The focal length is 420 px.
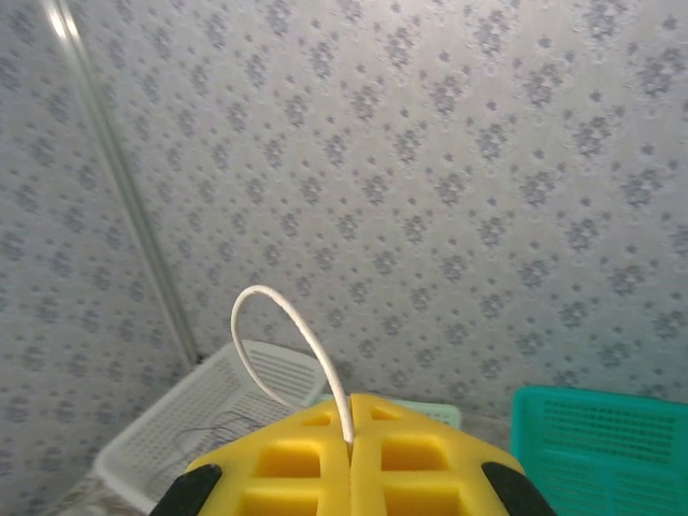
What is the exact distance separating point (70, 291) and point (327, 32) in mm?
662

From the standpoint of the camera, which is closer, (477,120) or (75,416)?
(477,120)

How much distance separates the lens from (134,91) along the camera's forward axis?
2.508ft

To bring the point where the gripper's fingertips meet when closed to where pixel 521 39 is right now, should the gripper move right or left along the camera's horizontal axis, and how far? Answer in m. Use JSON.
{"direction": "right", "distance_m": 0.205}

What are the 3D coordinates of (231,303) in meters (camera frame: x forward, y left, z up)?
(0.934, 0.253, -0.101)

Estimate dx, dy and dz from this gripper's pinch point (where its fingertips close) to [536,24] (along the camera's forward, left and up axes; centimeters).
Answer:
(38.0, -21.7, 30.2)

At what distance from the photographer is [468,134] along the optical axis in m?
0.561

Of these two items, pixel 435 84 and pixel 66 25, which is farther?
pixel 66 25

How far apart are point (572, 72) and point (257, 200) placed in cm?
52.0

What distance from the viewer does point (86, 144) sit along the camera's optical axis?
2.636ft

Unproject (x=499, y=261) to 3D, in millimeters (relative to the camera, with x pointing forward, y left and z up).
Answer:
(626, -230, -5)

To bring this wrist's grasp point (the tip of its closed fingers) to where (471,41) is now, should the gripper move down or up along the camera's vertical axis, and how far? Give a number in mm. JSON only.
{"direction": "up", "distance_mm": 301}

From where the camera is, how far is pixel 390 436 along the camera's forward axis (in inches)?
2.81

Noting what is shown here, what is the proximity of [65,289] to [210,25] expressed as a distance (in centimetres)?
54.5

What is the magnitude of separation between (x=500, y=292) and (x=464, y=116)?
0.893 feet

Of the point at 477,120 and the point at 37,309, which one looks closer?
the point at 477,120

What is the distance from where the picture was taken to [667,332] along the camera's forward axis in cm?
57.1

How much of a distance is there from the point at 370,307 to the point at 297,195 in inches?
9.55

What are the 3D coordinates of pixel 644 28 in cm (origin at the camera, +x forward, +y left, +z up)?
(43.7, -31.4, 24.2)

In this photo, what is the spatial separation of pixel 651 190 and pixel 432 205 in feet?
0.890

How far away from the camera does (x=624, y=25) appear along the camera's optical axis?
443 millimetres

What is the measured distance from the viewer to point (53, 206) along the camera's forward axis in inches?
29.73

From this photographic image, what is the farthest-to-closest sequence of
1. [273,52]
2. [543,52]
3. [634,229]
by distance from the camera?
[273,52] → [634,229] → [543,52]

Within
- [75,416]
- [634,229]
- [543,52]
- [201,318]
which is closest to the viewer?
[543,52]

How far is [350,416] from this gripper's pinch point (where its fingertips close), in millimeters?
17

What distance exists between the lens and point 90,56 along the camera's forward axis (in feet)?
2.520

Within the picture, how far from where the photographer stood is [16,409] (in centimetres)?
72.3
